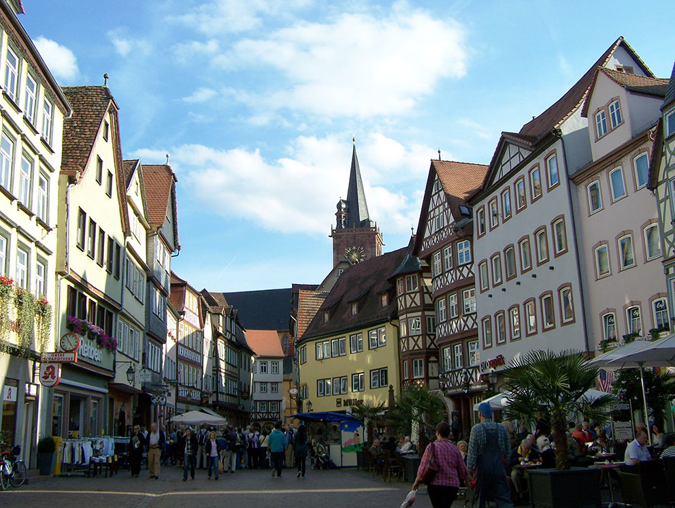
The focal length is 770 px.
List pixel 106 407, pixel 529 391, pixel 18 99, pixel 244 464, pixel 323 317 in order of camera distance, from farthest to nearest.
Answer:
pixel 323 317 → pixel 244 464 → pixel 106 407 → pixel 18 99 → pixel 529 391

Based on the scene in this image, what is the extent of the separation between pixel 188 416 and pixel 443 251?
1590 cm

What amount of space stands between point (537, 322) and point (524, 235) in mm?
3736

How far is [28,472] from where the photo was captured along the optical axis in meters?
20.2

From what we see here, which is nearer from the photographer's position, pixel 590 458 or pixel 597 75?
pixel 590 458

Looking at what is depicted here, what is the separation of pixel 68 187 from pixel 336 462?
1567 centimetres

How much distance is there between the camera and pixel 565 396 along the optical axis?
39.4ft

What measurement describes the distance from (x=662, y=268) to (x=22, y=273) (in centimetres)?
1865

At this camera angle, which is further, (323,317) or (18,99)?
(323,317)

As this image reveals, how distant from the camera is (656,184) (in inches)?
928

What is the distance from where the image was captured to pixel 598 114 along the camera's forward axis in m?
27.8

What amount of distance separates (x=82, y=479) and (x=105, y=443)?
1901 millimetres

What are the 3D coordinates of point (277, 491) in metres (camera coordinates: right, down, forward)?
(-1.41, 5.56, 18.09)

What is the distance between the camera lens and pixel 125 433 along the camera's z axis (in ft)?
102

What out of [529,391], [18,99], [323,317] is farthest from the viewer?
[323,317]

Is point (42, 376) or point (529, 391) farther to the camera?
point (42, 376)

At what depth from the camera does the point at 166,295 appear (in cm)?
4225

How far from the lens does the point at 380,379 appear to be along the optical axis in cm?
4828

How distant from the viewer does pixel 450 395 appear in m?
40.4

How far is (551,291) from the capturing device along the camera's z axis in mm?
29906

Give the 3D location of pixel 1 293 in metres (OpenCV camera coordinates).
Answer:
(-7.80, 0.92, 17.98)

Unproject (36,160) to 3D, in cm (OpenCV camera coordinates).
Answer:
(-846, -263, 2175)

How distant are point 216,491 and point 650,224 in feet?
51.0
